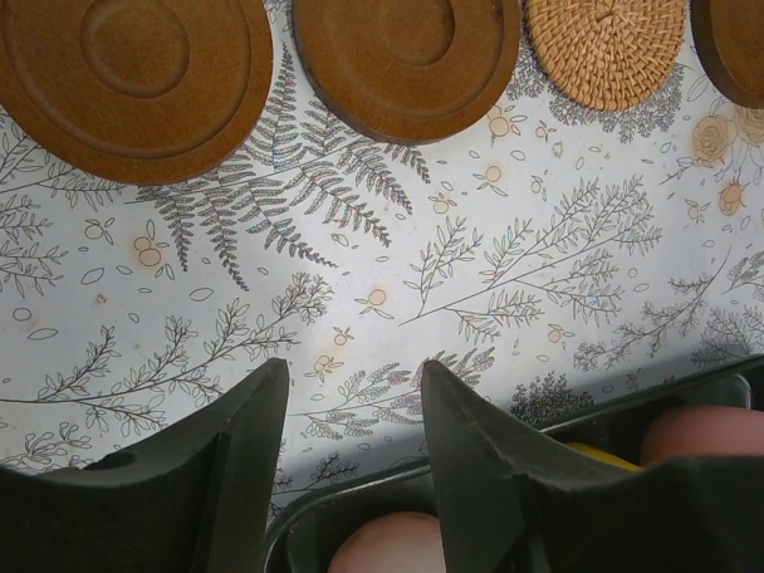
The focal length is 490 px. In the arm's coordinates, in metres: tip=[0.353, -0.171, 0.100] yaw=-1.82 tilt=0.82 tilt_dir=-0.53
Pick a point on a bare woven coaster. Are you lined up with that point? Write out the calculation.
Bare woven coaster: pixel (606, 50)
Spot straight below the gripper: (302, 329)
Gap right in the image ≈ 0.158 m
Gap up in the image ≈ 0.144 m
Image right, in the arm's axes = (cos(yaw), sin(yaw)) = (cos(-1.82), sin(-1.82)) = (-0.247, -0.969)
Image up, in the arm's axes = (-sin(yaw), cos(yaw)) = (0.969, -0.247)
Move = gap right · image right + gap up · image up = 0.158 · (-0.247, -0.969) + 0.144 · (0.969, -0.247) = (0.101, -0.189) m
Goal = tip + move = (0.353, -0.171) + (0.101, -0.189) = (0.454, -0.360) m
Distance to move = √(0.101² + (-0.189)²) = 0.214 m
Lined up (within 0.02 m)? 0.214 ≥ 0.02, so no
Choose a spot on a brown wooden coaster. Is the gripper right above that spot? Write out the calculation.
Brown wooden coaster: pixel (729, 28)
Spot straight below the gripper: (302, 329)
Gap right in the image ≈ 0.235 m
Gap up in the image ≈ 0.163 m
Image right, in the arm's axes = (cos(yaw), sin(yaw)) = (cos(-1.82), sin(-1.82)) = (-0.247, -0.969)
Image up, in the arm's axes = (-sin(yaw), cos(yaw)) = (0.969, -0.247)
Move = gap right · image right + gap up · image up = 0.235 · (-0.247, -0.969) + 0.163 · (0.969, -0.247) = (0.100, -0.268) m
Goal = tip + move = (0.353, -0.171) + (0.100, -0.268) = (0.453, -0.439) m
Distance to move = √(0.100² + (-0.268)²) = 0.286 m
Lined up (within 0.02 m)? 0.286 ≥ 0.02, so no
